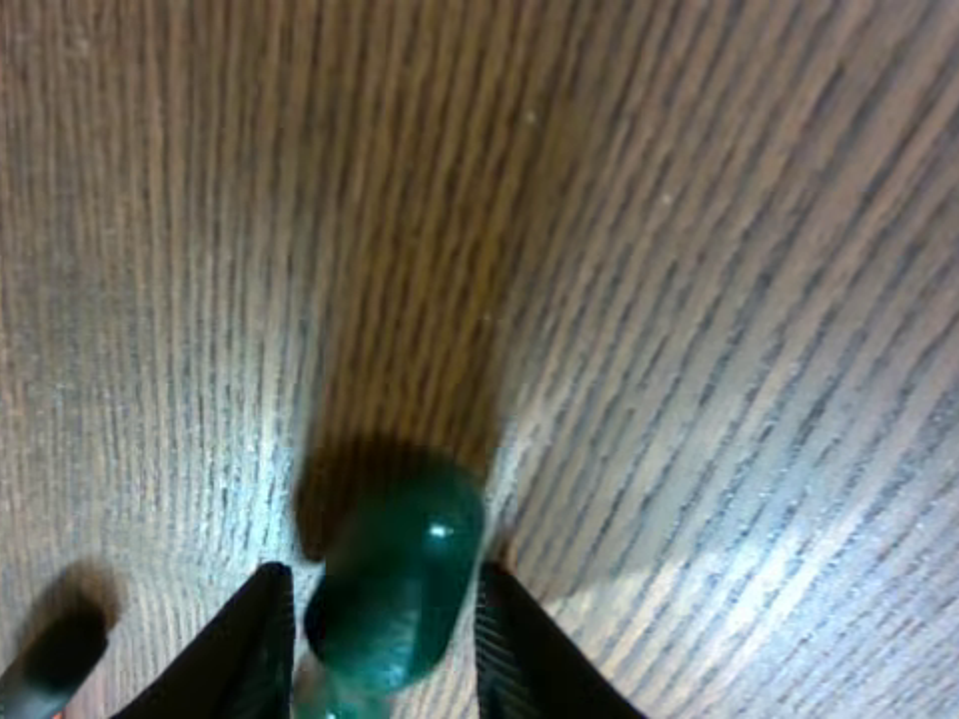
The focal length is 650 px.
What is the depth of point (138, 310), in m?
0.084
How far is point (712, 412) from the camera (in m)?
0.076
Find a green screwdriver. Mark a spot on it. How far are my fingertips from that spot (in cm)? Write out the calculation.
Where the fingertips would meet: at (382, 595), depth: about 9.5 cm
Green screwdriver: at (394, 570), depth: about 8.5 cm
Ahead = object depth - fingertip depth = 8.5 - 9.5 = -1.0 cm
Right of the fingertips: about 0.2 cm
Down from the fingertips: about -0.7 cm
Distance = sqrt(ahead^2 + right^2 + down^2) = sqrt((-1.0)^2 + 0.2^2 + (-0.7)^2) = 1.2 cm
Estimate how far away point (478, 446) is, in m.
0.085
